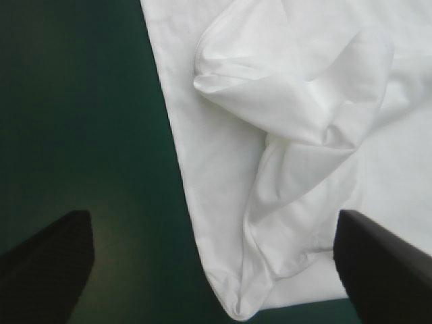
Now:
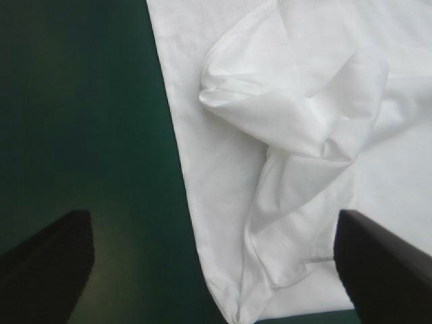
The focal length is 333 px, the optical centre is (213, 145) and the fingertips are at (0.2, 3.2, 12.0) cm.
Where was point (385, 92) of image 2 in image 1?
[391, 73]
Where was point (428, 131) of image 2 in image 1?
out of view
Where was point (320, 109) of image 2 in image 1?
[322, 93]
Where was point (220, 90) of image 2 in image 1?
[215, 75]
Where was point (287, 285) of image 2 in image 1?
[288, 276]
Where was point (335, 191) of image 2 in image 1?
[338, 179]
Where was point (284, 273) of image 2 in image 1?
[285, 263]
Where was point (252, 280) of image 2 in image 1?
[253, 270]
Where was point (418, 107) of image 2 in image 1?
[424, 89]
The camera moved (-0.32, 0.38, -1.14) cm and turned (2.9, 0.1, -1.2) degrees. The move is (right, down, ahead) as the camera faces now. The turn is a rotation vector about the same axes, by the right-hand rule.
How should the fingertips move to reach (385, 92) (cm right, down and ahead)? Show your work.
In image 1: (391, 73)
Lens distortion: small
With the camera's turn undone = (391, 73) rotated by (-2.9, -0.1, 1.2) degrees = (390, 94)
Parallax in x = 390 - 385 = 5 px, too small to triangulate
Depth ≈ 26.9 cm
Right of the camera = (x - centre x) × depth / focal length = (385 - 213) × 26.9 / 333 = 13.9 cm
Down from the camera = (y - centre y) × depth / focal length = (92 - 145) × 26.9 / 333 = -4.3 cm
Offset = (right, down, depth) - fingertips = (13.9, -4.3, 26.9) - (0.2, 3.2, 12.0) = (13.7, -7.5, 14.9) cm
Would the fingertips close on that exact spot? no
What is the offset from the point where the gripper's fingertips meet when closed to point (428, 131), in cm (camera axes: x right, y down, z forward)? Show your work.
In image 1: out of view, so can't triangulate
Depth ≈ 28.0 cm
Right of the camera ≈ 17.9 cm
Down from the camera ≈ -1.1 cm
Offset = (right, down, depth) - fingertips = (17.9, -1.1, 28.0) - (0.2, 3.2, 12.0) = (17.7, -4.3, 16.0) cm
Would the fingertips close on that exact spot? no
